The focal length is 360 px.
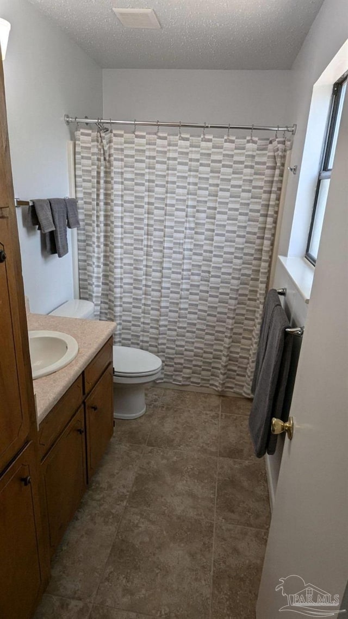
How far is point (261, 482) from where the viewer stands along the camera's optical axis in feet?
6.81

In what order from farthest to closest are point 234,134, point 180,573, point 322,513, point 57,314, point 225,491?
point 234,134 > point 57,314 > point 225,491 > point 180,573 > point 322,513

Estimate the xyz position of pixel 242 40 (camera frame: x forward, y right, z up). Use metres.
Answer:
(2.16, 0.41, 1.63)

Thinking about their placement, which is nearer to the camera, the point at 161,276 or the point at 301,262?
the point at 301,262

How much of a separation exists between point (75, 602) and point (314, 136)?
7.96 ft

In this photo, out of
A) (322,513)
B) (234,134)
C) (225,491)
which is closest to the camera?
(322,513)

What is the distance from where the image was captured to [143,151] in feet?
8.07

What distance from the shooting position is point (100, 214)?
265cm

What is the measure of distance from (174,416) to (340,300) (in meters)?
2.11

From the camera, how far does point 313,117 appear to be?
6.09 feet

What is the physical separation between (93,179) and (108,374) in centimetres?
142

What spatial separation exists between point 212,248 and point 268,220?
1.42 ft

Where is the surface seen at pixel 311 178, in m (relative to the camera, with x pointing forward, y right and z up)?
(1.98, 0.76, 0.73)

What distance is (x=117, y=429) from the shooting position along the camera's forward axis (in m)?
2.46

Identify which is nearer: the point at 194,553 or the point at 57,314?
the point at 194,553

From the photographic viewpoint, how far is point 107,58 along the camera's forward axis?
261 cm

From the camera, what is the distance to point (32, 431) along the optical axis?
1.11 metres

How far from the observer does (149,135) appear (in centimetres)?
242

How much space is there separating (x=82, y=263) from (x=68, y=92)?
3.77ft

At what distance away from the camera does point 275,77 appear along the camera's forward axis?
2.67 metres

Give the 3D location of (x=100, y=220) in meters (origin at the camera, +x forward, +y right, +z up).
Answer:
(2.67, -0.55, 0.66)

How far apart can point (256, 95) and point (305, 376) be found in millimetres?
2560
